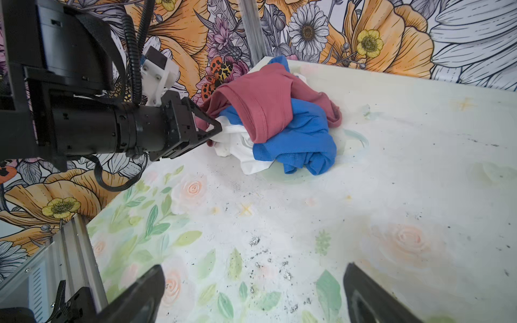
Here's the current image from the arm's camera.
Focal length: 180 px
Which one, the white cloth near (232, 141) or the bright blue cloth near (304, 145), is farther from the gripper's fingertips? The white cloth
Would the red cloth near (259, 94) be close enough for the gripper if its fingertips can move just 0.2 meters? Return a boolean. False
